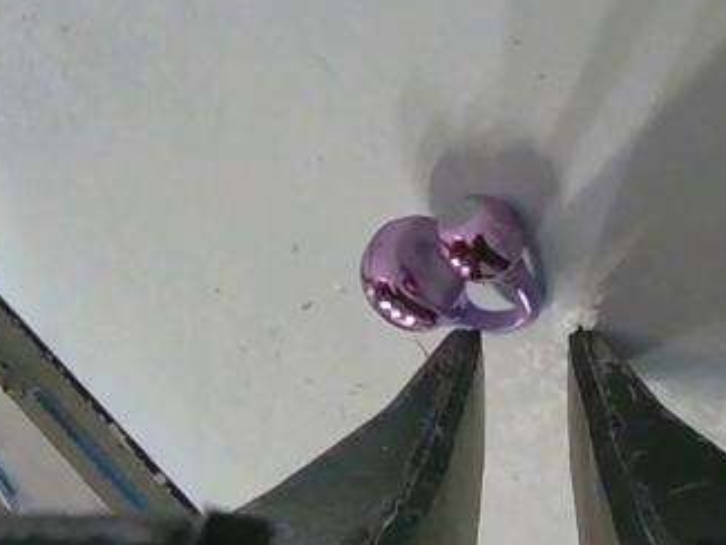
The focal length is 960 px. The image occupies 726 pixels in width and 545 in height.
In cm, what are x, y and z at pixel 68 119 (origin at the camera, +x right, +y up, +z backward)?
(-7.3, 3.9, -25.9)

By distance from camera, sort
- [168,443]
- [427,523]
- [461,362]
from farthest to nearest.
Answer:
[168,443]
[461,362]
[427,523]

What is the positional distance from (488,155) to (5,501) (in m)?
0.81

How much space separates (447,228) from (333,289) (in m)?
0.06

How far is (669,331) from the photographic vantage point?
13.1cm

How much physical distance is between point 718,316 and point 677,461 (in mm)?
40

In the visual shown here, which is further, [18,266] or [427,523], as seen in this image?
[18,266]

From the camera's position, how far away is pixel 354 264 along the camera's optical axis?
0.622 feet

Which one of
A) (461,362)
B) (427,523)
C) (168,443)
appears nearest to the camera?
(427,523)

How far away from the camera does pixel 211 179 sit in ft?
0.71

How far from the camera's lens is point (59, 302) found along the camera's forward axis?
0.38m

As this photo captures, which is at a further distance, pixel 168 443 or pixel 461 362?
pixel 168 443

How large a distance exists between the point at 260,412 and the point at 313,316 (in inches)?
2.90

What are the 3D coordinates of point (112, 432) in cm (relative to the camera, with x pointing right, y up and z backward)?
(-10.3, -6.7, -43.5)

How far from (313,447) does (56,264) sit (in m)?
0.13

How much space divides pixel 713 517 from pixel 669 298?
0.187 feet

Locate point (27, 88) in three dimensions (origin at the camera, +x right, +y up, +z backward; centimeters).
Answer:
(-8.6, 4.9, -26.8)

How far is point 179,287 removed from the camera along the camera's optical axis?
270 millimetres

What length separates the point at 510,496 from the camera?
0.20m

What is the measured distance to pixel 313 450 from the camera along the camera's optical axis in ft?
0.88

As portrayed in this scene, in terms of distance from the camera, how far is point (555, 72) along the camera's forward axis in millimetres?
119

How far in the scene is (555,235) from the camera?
13.8 centimetres
